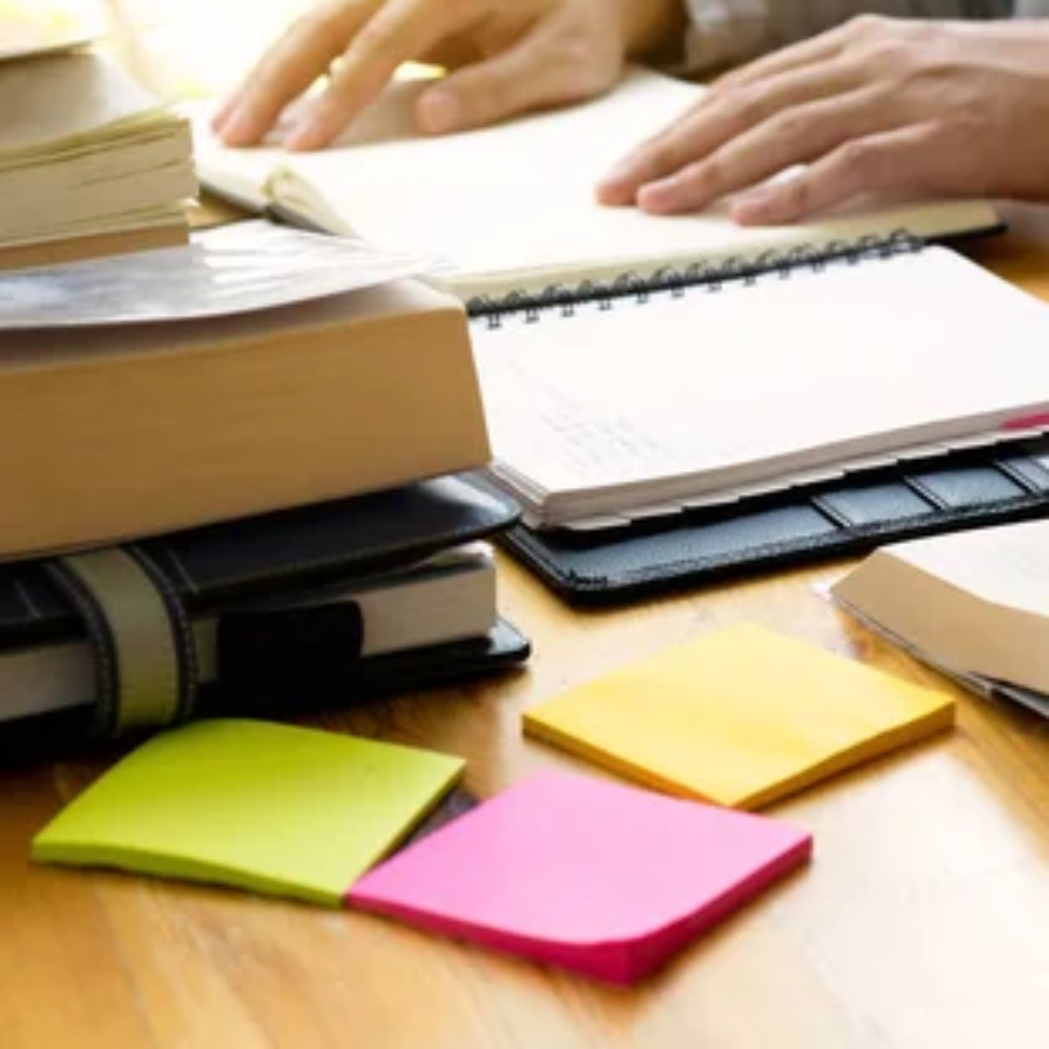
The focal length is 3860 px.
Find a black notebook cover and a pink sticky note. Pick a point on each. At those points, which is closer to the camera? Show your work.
Black notebook cover: pixel (831, 517), depth ≈ 106.9 cm
Pink sticky note: pixel (585, 875), depth ≈ 88.6 cm
Compare the depths: 88.6 < 106.9
Answer: pink sticky note
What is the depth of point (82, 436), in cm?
93.8
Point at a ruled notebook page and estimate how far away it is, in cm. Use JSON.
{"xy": [763, 379], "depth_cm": 114.3}
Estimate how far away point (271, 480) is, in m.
0.96
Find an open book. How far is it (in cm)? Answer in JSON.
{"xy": [524, 197], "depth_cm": 135.8}
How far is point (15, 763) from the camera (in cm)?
93.8
